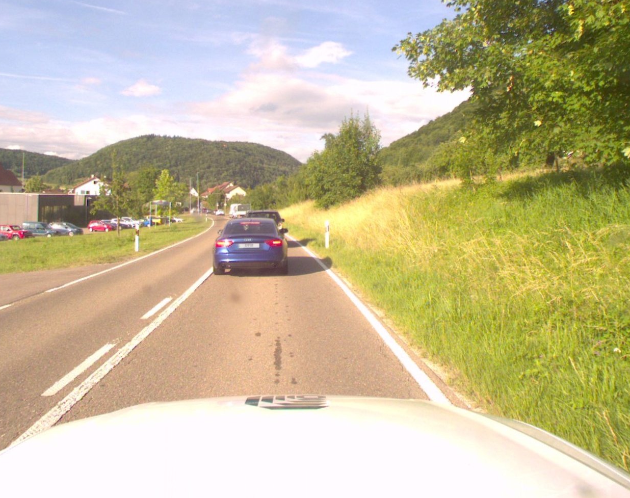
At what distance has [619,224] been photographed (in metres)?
7.06

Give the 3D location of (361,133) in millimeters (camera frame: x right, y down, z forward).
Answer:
(3627, -9454, 40510)

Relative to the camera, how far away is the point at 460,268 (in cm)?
1015

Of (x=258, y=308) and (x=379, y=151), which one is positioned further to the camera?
(x=379, y=151)

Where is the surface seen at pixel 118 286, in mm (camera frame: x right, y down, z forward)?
(-4135, 759, 10089)

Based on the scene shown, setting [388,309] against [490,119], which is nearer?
[388,309]

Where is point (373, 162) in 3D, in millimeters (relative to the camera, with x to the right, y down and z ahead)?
(4557, -6927, 39918)

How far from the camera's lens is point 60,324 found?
666 cm

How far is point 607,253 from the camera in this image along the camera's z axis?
24.4 ft

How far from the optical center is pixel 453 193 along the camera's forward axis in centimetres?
2056

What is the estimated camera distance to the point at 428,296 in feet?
25.1

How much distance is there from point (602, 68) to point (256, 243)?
7.25 meters

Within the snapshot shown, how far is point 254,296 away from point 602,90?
864 cm

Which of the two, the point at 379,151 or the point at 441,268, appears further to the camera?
the point at 379,151

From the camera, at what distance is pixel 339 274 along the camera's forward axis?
39.8 feet

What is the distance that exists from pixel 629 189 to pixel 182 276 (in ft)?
30.3

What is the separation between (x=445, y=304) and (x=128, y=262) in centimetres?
1130

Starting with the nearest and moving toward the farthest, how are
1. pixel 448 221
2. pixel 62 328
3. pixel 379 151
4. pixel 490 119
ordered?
pixel 62 328 < pixel 490 119 < pixel 448 221 < pixel 379 151

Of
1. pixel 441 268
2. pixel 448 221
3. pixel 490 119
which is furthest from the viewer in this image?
pixel 448 221

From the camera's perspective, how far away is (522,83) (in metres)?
11.0

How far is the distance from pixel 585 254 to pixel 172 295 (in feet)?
22.0

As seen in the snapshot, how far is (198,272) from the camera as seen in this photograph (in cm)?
1245

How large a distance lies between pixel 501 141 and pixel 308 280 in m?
5.68
